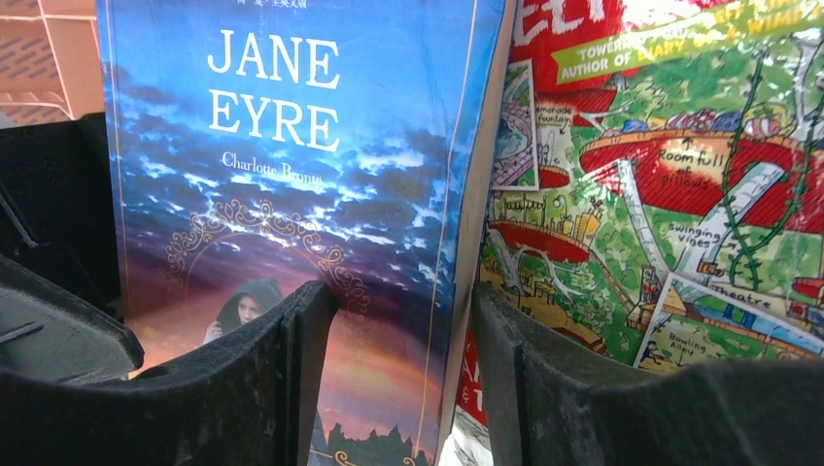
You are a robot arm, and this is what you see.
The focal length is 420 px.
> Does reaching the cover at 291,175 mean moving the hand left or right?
left
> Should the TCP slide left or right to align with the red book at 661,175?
right
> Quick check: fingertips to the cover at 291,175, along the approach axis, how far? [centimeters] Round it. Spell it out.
two centimetres
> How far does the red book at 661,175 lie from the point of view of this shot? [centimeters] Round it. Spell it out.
ten centimetres
